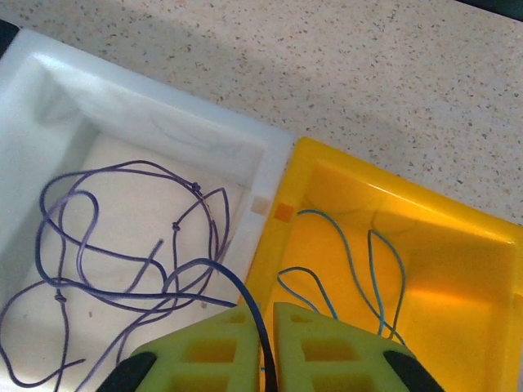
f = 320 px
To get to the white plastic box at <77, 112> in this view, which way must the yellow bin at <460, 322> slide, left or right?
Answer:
Left
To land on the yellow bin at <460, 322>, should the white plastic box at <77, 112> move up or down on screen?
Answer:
Down
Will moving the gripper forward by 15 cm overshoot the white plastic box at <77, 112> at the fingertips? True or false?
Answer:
True
